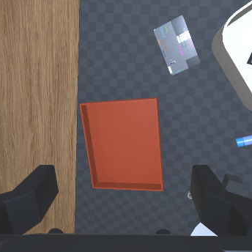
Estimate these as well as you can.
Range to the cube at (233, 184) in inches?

13.3

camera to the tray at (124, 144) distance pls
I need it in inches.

15.9

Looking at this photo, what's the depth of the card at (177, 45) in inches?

13.0

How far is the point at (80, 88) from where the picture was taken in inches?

15.8

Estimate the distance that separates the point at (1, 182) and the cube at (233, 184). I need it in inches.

67.8

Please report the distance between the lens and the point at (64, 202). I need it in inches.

57.1

